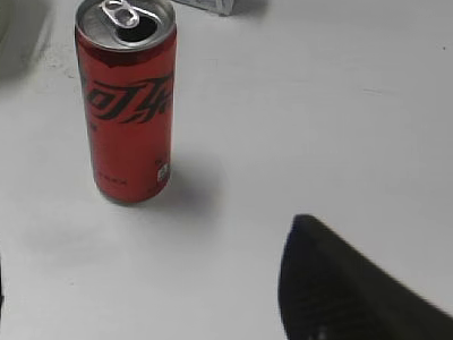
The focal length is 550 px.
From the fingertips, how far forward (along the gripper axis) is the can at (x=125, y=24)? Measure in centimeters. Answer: 18.8
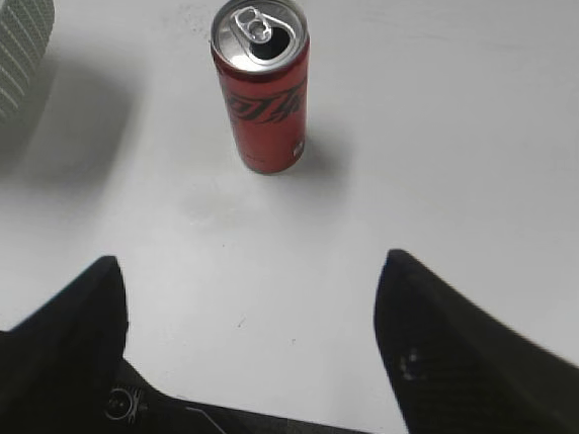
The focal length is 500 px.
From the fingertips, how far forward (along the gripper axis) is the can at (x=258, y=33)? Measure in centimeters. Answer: 17.8
